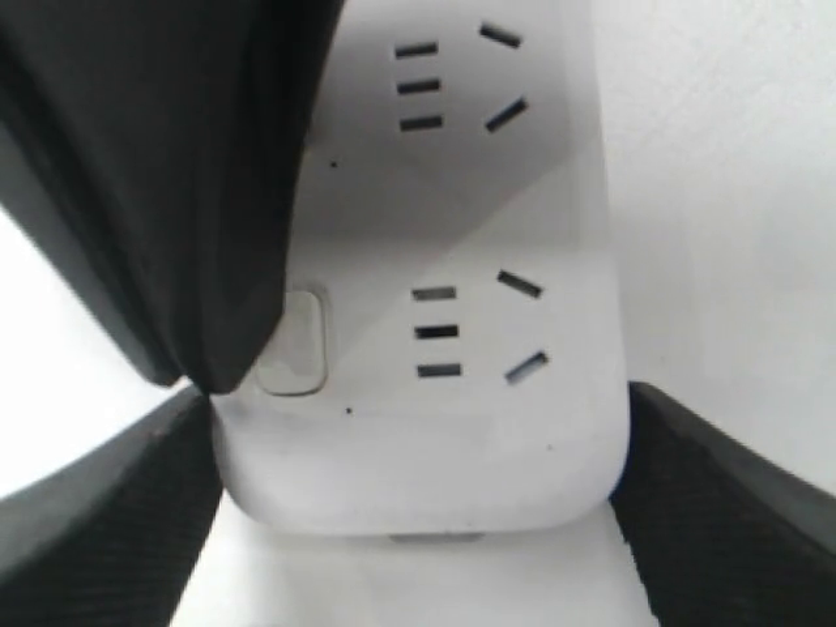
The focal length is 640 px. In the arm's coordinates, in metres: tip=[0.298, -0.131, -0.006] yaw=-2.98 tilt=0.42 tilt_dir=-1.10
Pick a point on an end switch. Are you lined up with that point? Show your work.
End switch: at (295, 344)
Where the gripper would land: (424, 456)
Gap right in the picture ≈ -0.019 m
Gap up in the picture ≈ 0.021 m
Picture right, in the arm's axes = (cos(yaw), sin(yaw)) = (cos(-2.98), sin(-2.98)) = (-0.987, -0.161)
Picture up, in the arm's axes = (-sin(yaw), cos(yaw)) = (0.161, -0.987)
Move = gap right * picture right + gap up * picture up = -0.019 * (-0.987, -0.161) + 0.021 * (0.161, -0.987) = (0.022, -0.018) m
Goal = tip + move = (0.298, -0.131) + (0.022, -0.018) = (0.320, -0.149) m
Length of the move = sqrt(0.022^2 + (-0.018)^2) = 0.028 m
Lined up (within 0.02 m)? 0.028 >= 0.02, so no
